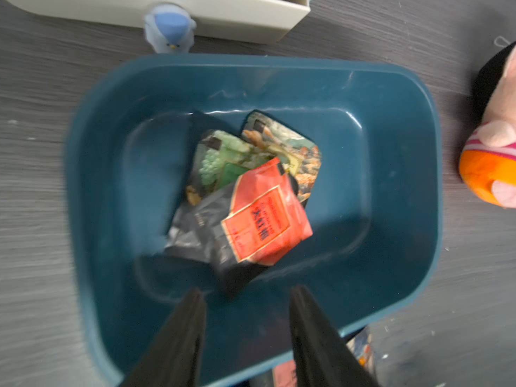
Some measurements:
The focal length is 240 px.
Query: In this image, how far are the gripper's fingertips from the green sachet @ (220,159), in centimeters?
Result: around 9.2 cm
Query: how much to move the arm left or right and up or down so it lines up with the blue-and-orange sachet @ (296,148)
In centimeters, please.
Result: right by 4.7 cm, then up by 1.4 cm
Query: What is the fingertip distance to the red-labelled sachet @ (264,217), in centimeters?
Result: around 6.7 cm
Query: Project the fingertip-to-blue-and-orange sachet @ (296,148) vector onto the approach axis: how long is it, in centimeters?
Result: around 12.3 cm
